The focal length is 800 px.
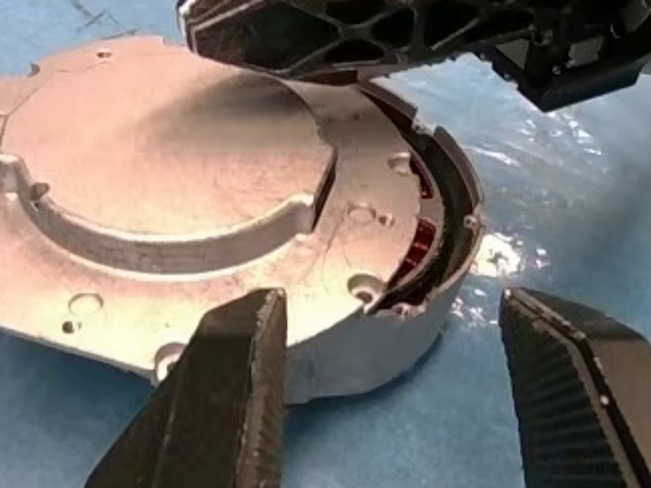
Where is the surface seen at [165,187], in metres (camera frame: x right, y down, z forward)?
(-0.026, -0.009, 0.130)

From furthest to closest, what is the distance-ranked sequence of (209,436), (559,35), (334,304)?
(559,35) → (334,304) → (209,436)

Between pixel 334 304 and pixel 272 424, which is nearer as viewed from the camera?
pixel 272 424

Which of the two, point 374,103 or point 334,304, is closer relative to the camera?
point 334,304

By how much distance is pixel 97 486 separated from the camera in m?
0.064

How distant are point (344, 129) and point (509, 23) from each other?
3.6 cm

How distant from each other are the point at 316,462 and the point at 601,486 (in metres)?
0.091

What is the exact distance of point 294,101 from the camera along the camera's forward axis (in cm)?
15.2

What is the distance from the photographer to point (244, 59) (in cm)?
13.1

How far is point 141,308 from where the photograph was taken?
120mm

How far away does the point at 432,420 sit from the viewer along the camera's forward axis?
16.5 centimetres

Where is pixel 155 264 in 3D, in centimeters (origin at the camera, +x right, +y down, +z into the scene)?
(-2.7, 0.3, 12.4)

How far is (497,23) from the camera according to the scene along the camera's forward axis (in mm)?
142

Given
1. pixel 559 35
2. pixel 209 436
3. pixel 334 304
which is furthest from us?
pixel 559 35

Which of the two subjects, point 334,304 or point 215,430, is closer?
point 215,430

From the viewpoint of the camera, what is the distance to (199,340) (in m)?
0.078

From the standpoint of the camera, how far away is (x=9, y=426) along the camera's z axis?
142 mm

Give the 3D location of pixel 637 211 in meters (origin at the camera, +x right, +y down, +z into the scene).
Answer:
(0.096, -0.010, 0.241)

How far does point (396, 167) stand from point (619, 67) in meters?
0.054

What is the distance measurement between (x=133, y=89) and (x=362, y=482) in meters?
0.087

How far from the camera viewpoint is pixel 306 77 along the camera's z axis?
13.9cm

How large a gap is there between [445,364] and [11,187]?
9.8cm

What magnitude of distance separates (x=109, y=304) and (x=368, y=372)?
5.2cm
